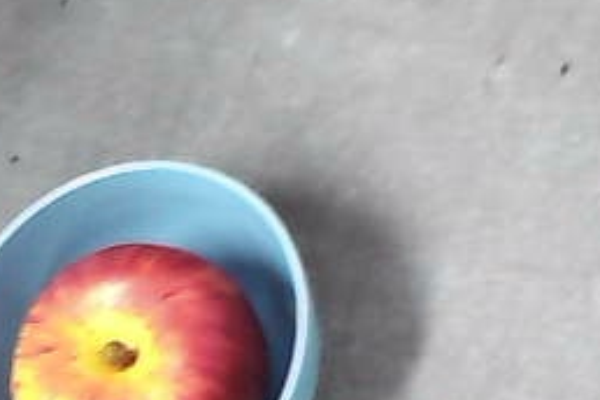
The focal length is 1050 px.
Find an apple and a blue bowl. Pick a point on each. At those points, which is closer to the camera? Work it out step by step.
Apple: at (140, 350), depth ≈ 31.3 cm
Blue bowl: at (203, 210), depth ≈ 35.1 cm
Comparison: 31.3 < 35.1
Closer to the camera: apple
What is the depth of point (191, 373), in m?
0.31
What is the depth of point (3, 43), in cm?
44.8
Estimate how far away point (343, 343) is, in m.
0.36
